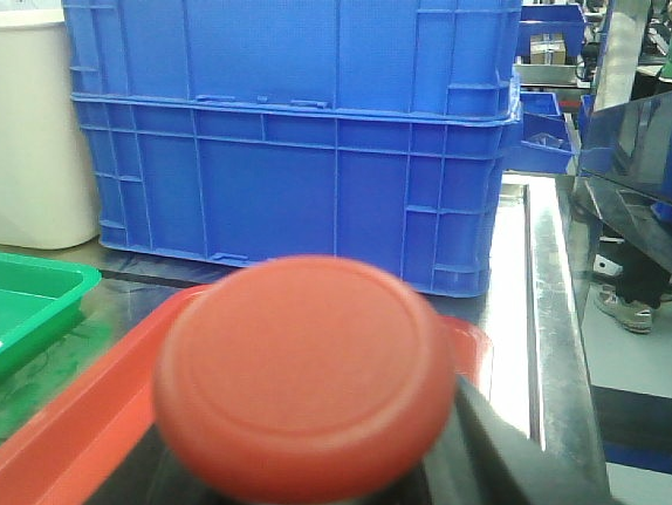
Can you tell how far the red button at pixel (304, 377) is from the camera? 7.2 centimeters
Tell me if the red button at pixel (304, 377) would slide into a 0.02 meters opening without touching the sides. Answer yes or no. No
